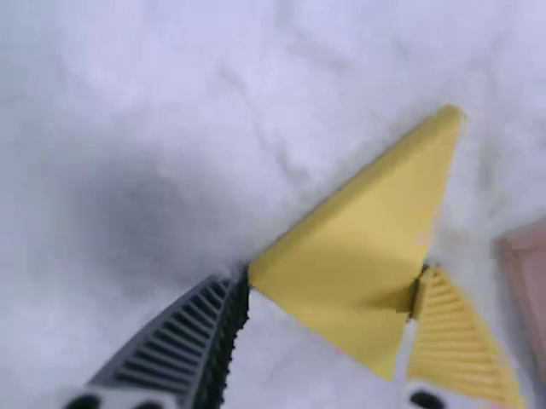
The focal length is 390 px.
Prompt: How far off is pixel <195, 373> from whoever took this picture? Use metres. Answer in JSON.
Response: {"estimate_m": 0.088}

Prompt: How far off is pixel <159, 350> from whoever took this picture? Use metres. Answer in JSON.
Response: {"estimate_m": 0.091}

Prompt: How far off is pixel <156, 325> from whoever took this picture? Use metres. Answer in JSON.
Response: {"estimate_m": 0.097}

